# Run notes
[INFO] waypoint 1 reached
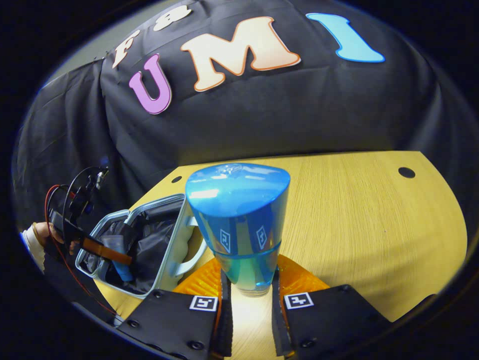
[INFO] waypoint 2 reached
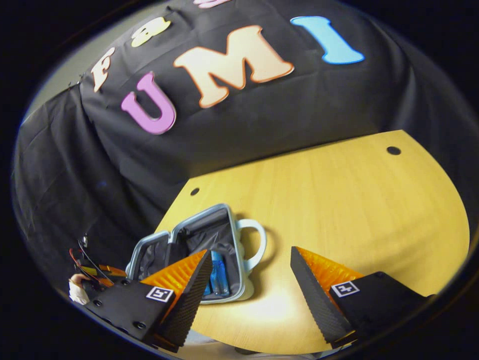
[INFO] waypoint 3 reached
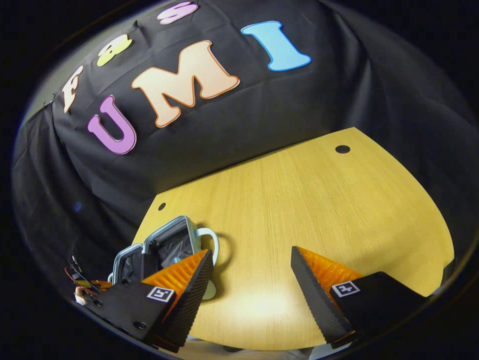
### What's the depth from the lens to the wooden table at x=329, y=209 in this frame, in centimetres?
approx. 36 cm

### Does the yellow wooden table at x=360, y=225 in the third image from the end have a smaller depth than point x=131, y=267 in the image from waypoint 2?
yep

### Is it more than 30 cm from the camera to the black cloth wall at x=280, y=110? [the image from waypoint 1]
yep

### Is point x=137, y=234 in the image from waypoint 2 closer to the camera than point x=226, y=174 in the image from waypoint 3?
nope

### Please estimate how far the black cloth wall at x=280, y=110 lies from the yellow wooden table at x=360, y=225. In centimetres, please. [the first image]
approx. 44 cm

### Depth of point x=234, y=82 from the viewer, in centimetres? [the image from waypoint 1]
approx. 45 cm

